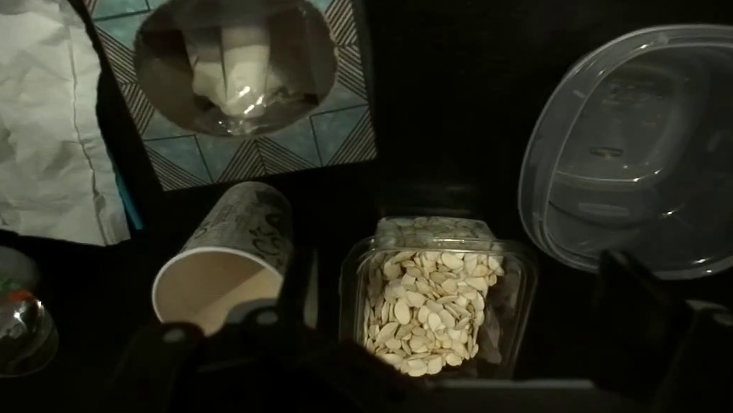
- Where along the depth axis is pixel <437, 210>, counting from the camera?
a) 19 centimetres b) 42 centimetres
- b)
- Say which is more distant from the camera: pixel <610, 19> or pixel <140, 73>.
a) pixel <140, 73> b) pixel <610, 19>
- b)
- how much further back is pixel <605, 353> compared to pixel <73, 158>
a) 33 centimetres b) 55 centimetres c) 11 centimetres d) 19 centimetres
- c)
